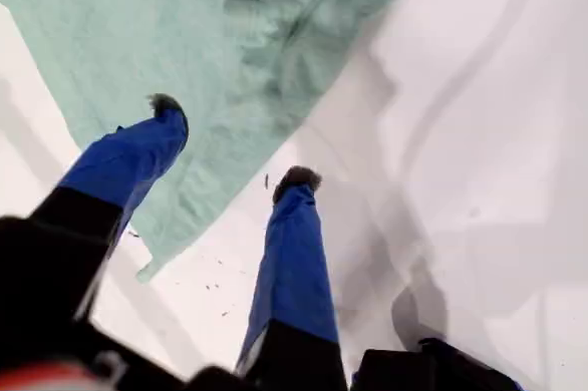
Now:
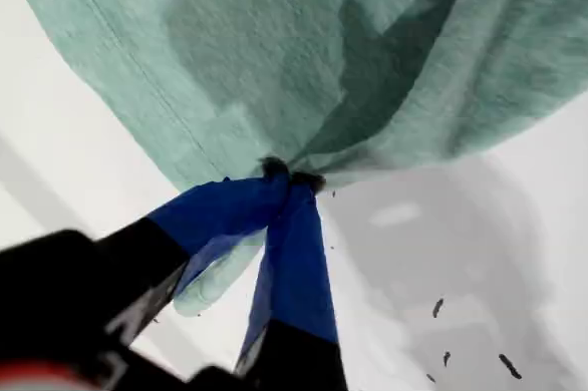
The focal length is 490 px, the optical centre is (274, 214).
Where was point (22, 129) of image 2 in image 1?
[28, 97]
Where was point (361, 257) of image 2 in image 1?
[224, 145]
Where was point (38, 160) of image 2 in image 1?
[35, 118]
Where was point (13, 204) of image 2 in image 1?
[14, 159]
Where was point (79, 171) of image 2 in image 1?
[59, 122]
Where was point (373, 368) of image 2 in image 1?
[247, 245]
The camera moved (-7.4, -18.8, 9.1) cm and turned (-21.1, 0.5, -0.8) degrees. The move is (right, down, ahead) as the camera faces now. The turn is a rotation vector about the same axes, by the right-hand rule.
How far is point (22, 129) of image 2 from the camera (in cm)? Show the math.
Match in image 1: (28, 97)
Lens distortion: small
Corrected for the turn = (28, 97) rotated by (21.1, -0.5, 0.8) degrees = (-20, -129)
Shift in y = -129 - 129 = -258 px
Pixels from centre = -129 - 214 = -343 px
Depth = (focal length * move down - pixels from centre * move ahead) / shift = (490 * (-18.8) - (-343) * 9.1) / (-258) = (-9212 - (-3121.3)) / (-258) = -6090.7 / (-258) = 23.6 cm
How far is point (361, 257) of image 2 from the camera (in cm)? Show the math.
Match in image 1: (224, 145)
Lens distortion: small
Corrected for the turn = (224, 145) rotated by (21.1, -0.5, 0.8) degrees = (215, -60)
Shift in y = -60 - 257 = -317 px
Pixels from centre = -60 - 214 = -274 px
Depth = (focal length * move down - pixels from centre * move ahead) / shift = (490 * (-18.8) - (-274) * 9.1) / (-317) = (-9212 - (-2493.4)) / (-317) = -6718.6 / (-317) = 21.2 cm
